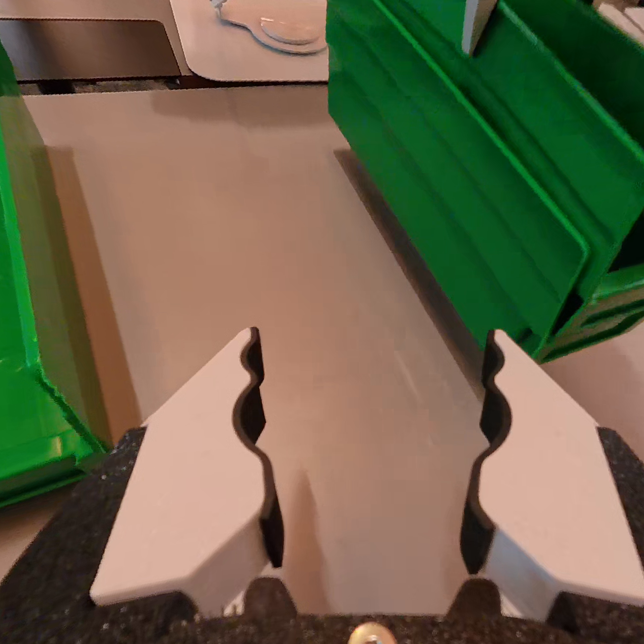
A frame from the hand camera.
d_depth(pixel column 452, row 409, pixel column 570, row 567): 20.8cm
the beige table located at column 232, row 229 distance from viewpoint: 33.6cm
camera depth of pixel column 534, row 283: 18.5cm
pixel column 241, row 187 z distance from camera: 36.3cm
